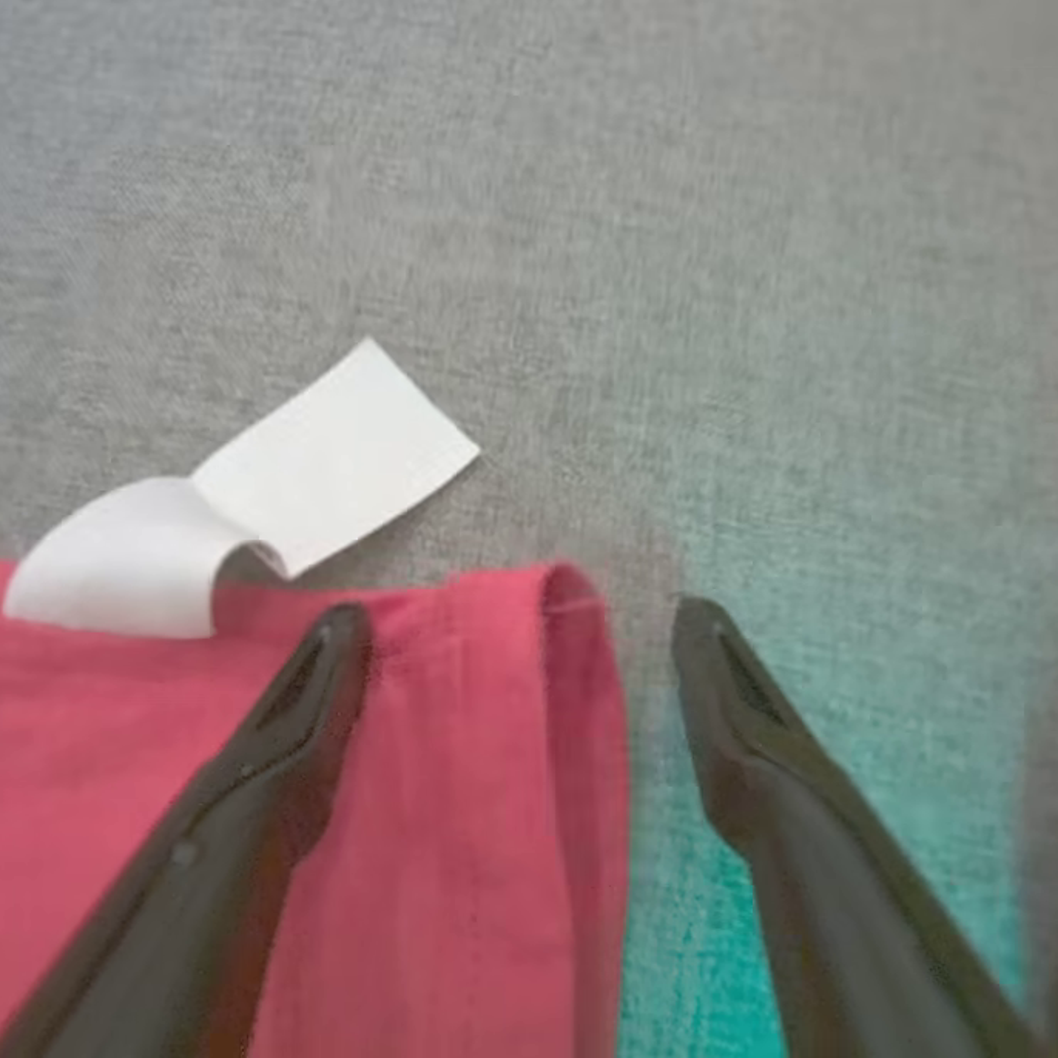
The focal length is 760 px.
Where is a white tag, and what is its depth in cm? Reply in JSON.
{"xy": [344, 458], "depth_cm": 10.8}
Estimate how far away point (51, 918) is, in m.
0.086
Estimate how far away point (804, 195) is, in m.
0.130
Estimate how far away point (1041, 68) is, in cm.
14.9
